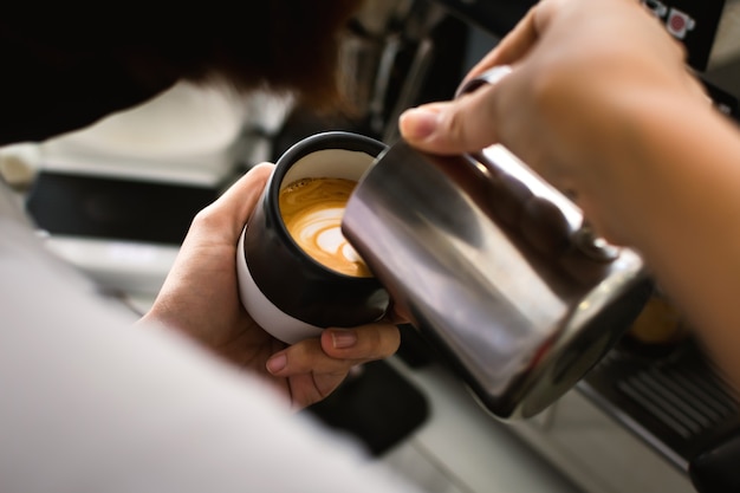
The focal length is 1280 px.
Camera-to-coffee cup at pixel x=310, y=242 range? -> Around 553 mm
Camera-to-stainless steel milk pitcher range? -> Around 471 mm
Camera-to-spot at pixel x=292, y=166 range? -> Around 553 mm
